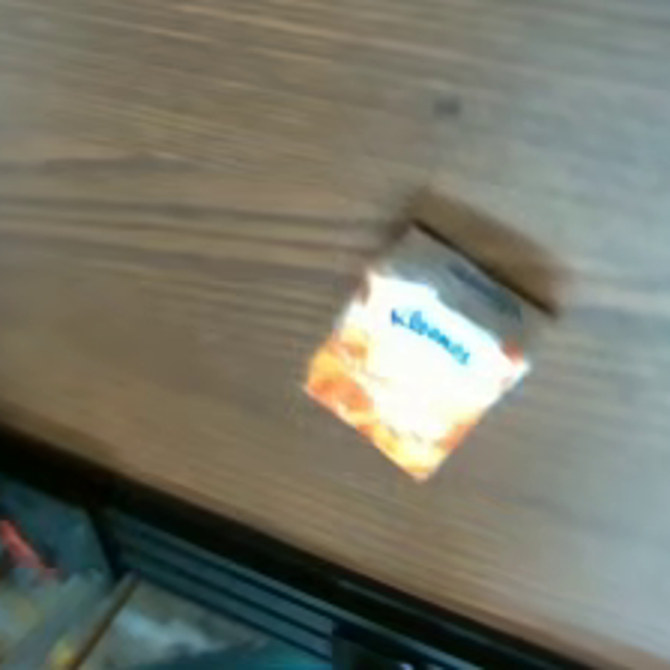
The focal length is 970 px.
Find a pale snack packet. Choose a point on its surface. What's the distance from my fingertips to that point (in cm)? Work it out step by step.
Where the fingertips would meet: at (321, 597), depth ≈ 9.5 cm
Pale snack packet: at (423, 360), depth ≈ 28.2 cm
Forward = object depth - fingertip depth = 28.2 - 9.5 = 18.7 cm
Right of the fingertips ≈ 2.9 cm
Down from the fingertips ≈ 0.0 cm
Straight-line distance = √(forward² + right² + down²) = √(18.7² + 2.9² + 0.0²) = 18.9 cm
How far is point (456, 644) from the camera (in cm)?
40.0
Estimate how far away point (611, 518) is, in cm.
32.5
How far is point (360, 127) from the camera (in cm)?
28.1
